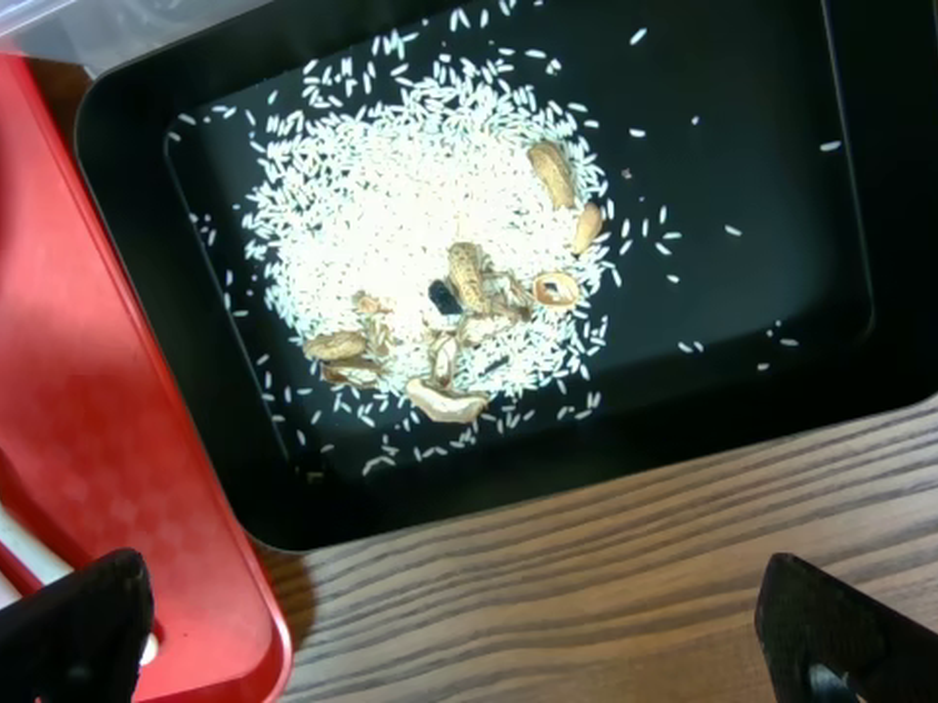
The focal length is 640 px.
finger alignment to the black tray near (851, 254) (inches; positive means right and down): +5.8, -0.2
